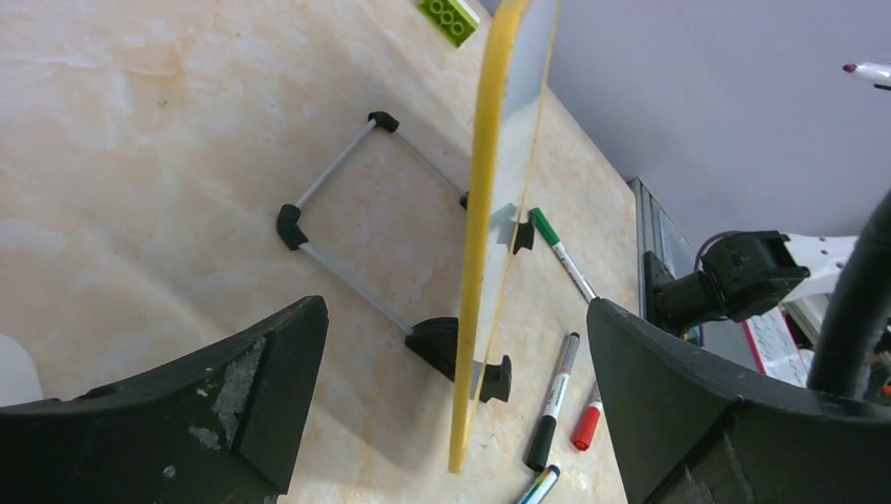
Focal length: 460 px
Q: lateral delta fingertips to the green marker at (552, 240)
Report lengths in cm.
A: right: 9.9 cm
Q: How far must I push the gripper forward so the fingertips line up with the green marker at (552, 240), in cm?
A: ~22.1 cm
